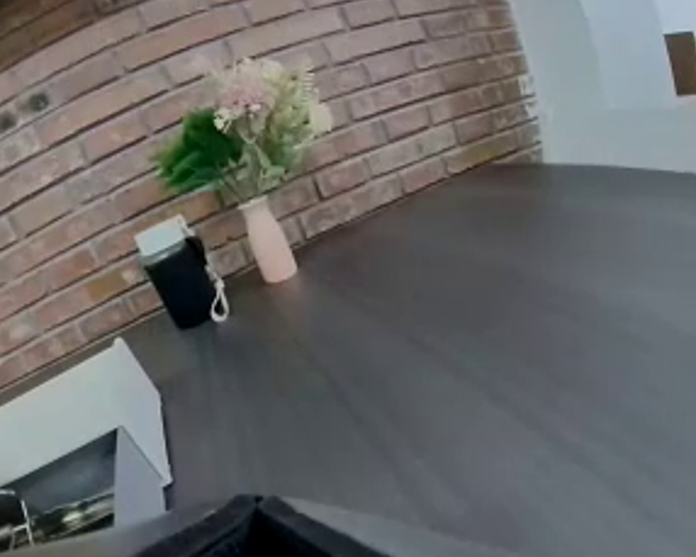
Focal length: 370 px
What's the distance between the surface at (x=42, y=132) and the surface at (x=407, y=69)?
about 0.709 meters

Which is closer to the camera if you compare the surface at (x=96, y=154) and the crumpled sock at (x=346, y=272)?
not in the image

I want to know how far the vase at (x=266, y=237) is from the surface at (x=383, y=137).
about 0.360 meters

